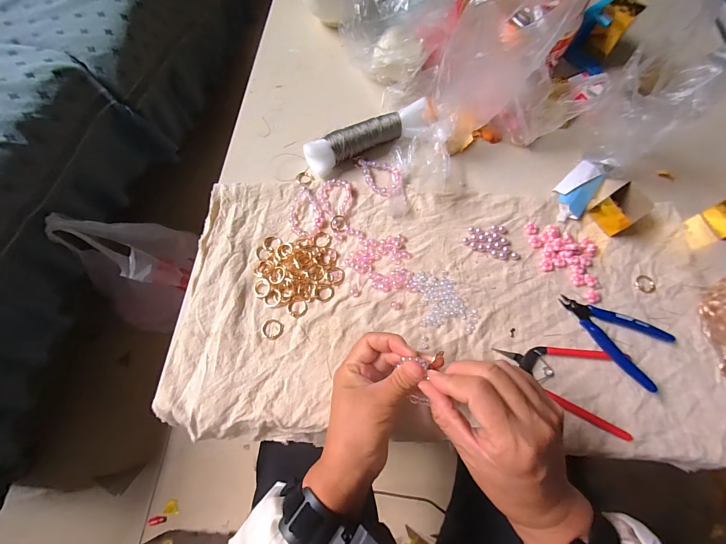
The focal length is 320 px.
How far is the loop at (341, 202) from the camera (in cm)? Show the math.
Edges: (330, 180), (330, 219)
True size parallel to the image plane ≈ 5.3 cm
Size in pixels = 219 - 180 = 39 px
Depth = focal length · true size / size in pixels = 320 · 5.3 / 39 = 43.5 cm
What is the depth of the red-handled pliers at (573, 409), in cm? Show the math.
Edges: (493, 349), (632, 440)
True size parallel to the image plane ≈ 18.1 cm
Size in pixels = √((632 - 493)² + (440 - 349)²) = 166 px
Depth = focal length · true size / size in pixels = 320 · 18.1 / 166 = 34.9 cm
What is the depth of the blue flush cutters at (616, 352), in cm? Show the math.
Edges: (559, 296), (657, 391)
True size parallel to the image plane ≈ 15.4 cm
Size in pixels = √((657 - 559)² + (391 - 296)²) = 136 px
Depth = focal length · true size / size in pixels = 320 · 15.4 / 136 = 36.2 cm
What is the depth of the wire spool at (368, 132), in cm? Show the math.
Edges: (307, 165), (430, 109)
True size parallel to the image plane ≈ 18.8 cm
Size in pixels = √((430 - 307)² + (165 - 109)²) = 135 px
Depth = focal length · true size / size in pixels = 320 · 18.8 / 135 = 44.6 cm
